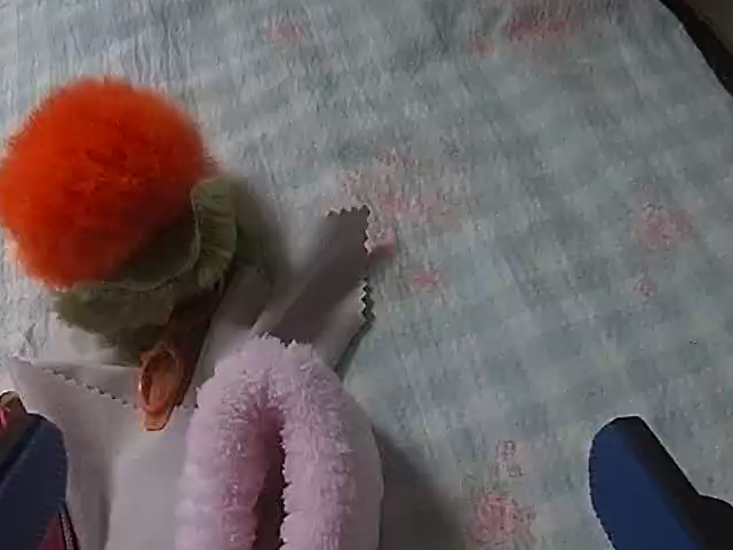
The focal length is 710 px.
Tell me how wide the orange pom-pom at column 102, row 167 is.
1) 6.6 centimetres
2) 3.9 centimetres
1)
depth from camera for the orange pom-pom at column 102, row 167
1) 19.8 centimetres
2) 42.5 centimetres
1)
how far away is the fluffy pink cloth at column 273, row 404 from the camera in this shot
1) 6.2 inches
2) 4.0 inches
1)
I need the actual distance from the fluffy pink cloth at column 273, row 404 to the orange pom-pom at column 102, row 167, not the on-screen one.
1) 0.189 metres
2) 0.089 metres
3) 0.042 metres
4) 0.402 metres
2)
